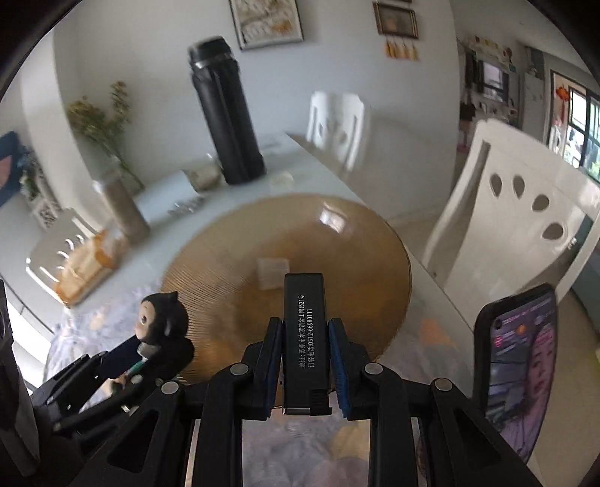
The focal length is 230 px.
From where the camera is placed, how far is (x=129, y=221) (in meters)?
0.412

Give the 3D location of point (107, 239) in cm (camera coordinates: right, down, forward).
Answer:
(-47.4, -6.6, 41.3)

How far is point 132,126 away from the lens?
0.616 m

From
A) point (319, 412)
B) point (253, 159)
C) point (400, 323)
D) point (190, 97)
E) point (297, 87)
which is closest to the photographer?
point (319, 412)

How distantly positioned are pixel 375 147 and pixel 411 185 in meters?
0.412

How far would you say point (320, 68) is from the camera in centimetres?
71.0

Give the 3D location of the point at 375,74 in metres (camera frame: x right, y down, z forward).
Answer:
(0.343, -0.898, 0.762)

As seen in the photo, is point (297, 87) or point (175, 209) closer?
point (175, 209)

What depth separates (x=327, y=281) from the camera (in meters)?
0.275

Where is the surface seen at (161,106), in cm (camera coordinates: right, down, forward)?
(-55.5, -63.0, 62.1)

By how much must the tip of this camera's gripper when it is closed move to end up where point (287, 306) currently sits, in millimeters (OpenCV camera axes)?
(-10, -13, 0)

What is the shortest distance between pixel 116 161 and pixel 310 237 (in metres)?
0.909

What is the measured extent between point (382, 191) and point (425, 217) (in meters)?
0.515

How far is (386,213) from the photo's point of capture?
1.391m

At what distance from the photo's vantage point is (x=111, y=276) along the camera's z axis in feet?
1.281

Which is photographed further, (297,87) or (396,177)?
(396,177)

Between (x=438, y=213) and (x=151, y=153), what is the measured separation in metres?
1.879

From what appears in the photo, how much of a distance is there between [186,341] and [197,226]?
0.374 meters

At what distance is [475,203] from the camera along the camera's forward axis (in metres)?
0.423

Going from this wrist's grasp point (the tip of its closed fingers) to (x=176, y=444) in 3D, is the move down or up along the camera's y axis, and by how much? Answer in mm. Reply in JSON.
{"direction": "down", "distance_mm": 17}

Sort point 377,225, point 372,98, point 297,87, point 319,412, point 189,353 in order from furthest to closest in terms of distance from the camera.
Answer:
point 372,98
point 297,87
point 377,225
point 189,353
point 319,412

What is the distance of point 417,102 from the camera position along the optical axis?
89.6 centimetres

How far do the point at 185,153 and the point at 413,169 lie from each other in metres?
1.249

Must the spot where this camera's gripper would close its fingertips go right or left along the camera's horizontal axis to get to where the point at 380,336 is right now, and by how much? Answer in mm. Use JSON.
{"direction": "right", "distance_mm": 62}

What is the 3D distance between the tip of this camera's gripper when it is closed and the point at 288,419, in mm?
122

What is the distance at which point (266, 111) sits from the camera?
0.799m

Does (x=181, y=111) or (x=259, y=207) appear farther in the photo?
(x=181, y=111)
